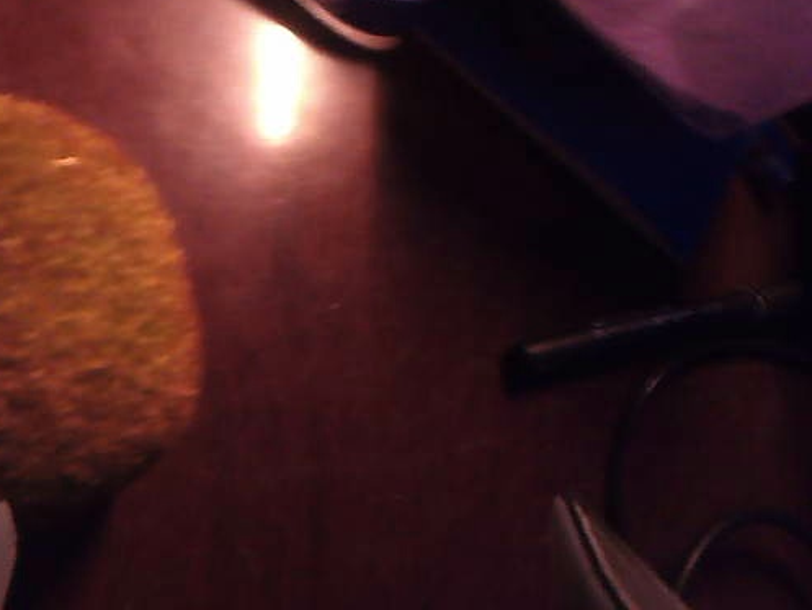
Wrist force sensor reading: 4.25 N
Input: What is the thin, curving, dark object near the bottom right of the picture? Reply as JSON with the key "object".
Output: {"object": "cable"}
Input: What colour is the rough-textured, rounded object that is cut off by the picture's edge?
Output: Orange-brown
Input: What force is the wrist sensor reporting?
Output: The wrist sensor is reporting a force of 4.25 N.
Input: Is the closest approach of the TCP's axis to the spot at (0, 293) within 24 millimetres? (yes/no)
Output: No.
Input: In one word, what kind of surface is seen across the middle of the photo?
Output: Tabletop
